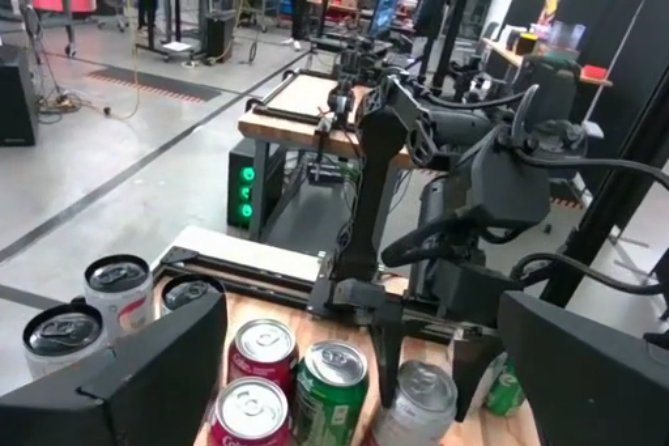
Query: Would the silver-topped can seen at x=65, y=335 have to shift left in the image to move horizontally toward the red can seen at x=263, y=355?
Result: no
Query: Trimming the picture from its left side, which would disappear sooner: the silver-topped can seen at x=65, y=335 or the red can seen at x=263, y=355?
Result: the silver-topped can
